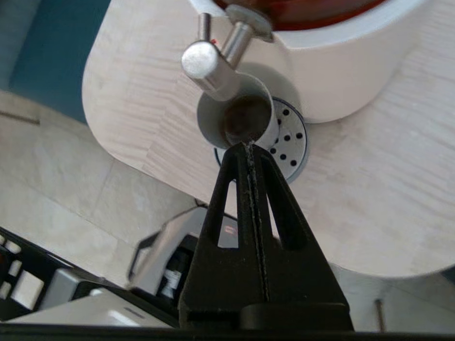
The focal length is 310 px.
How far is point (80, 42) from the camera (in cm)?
93.1
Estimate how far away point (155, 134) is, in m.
0.50
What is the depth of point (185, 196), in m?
1.30
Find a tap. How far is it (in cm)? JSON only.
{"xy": [209, 63], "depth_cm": 19.1}
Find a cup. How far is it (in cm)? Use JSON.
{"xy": [237, 119], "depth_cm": 32.1}
